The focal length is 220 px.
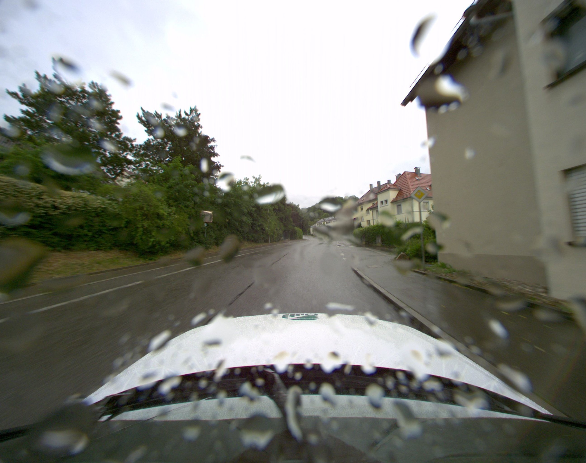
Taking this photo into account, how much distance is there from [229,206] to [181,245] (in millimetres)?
7436

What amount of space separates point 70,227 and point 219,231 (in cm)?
1137

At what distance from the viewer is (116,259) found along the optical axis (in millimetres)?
10319

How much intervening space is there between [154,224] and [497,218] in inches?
568

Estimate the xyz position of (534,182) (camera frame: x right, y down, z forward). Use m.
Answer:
(4.51, -0.90, 4.17)

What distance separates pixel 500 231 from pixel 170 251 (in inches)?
606

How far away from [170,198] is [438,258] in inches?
617

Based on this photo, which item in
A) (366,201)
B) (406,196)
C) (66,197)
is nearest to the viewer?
(66,197)

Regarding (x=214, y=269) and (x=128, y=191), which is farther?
(x=128, y=191)

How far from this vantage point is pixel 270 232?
3202 centimetres

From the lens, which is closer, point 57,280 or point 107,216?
point 57,280

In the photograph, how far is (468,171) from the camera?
6.29 meters

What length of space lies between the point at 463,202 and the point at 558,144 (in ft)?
9.30

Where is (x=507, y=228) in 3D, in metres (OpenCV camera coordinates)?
(5.01, -0.05, 5.23)

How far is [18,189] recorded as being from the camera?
7.21m

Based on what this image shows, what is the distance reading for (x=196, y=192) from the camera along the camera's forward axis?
15852 mm

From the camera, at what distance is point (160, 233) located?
42.0 ft

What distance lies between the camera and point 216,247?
19.1 metres

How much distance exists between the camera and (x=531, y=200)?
4.37 metres

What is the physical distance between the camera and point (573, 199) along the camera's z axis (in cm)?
372

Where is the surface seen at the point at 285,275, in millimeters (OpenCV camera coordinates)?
(-401, 1571, 7756)

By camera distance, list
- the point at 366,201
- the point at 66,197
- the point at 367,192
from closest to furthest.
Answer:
the point at 66,197
the point at 366,201
the point at 367,192

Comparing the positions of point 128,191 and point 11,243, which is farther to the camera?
point 128,191
